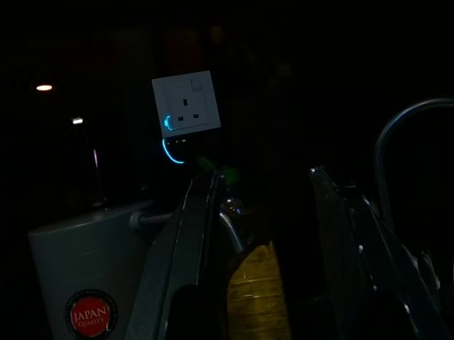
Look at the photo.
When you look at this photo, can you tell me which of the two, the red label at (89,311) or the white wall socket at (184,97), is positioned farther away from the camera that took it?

the white wall socket

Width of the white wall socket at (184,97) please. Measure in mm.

83 mm

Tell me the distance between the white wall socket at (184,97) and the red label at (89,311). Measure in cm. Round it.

29 cm

